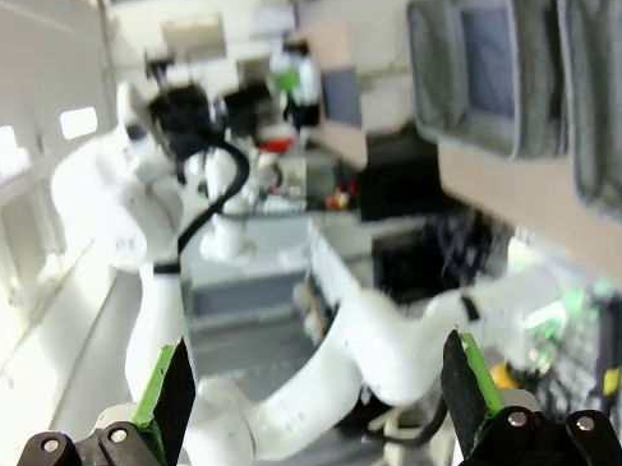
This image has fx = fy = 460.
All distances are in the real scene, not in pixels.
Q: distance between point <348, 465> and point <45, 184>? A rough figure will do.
Approximately 3.1 m
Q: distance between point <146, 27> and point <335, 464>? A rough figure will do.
Approximately 5.4 m
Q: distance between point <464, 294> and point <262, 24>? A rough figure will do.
Approximately 5.4 m
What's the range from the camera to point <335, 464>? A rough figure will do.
Approximately 3.3 m
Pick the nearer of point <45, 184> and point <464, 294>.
Point <464, 294>
